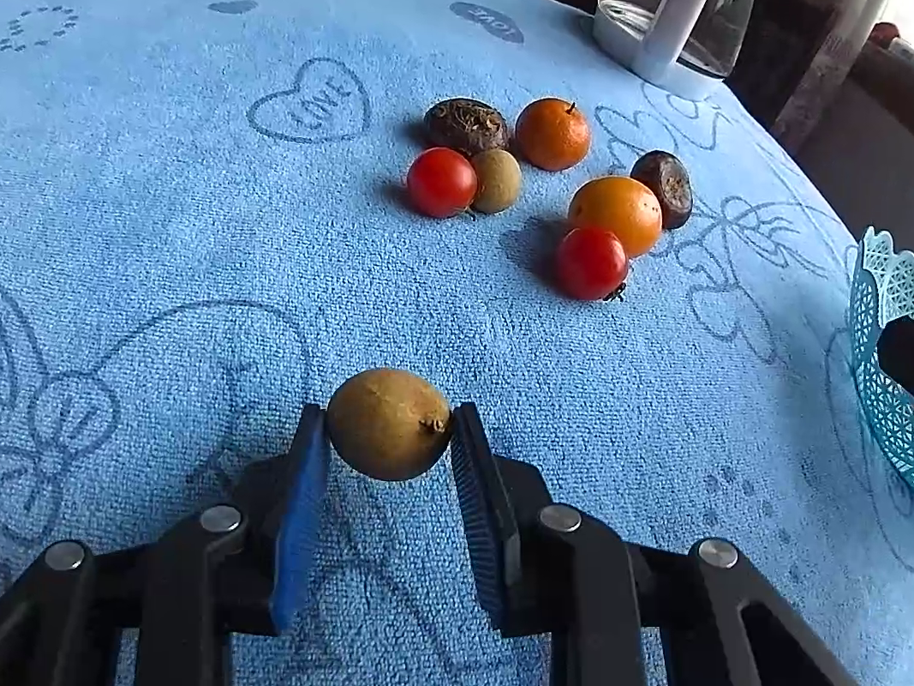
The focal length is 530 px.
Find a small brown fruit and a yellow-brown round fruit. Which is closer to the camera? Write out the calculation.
Small brown fruit: pixel (468, 126), depth ~ 23.5 cm
Yellow-brown round fruit: pixel (387, 420), depth ~ 10.9 cm
Comparison: 10.9 < 23.5
Closer to the camera: yellow-brown round fruit
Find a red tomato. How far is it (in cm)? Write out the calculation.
Location: (439, 180)
Edges: (406, 182), (476, 182)
Size in the image = 476 - 406 = 70 px
True size ~ 2.8 cm
Depth = focal length * true size / size in the image = 530 * 2.8 / 70 = 21.2 cm
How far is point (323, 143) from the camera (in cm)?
22.8
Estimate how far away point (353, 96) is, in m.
0.260
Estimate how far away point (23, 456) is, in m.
0.107
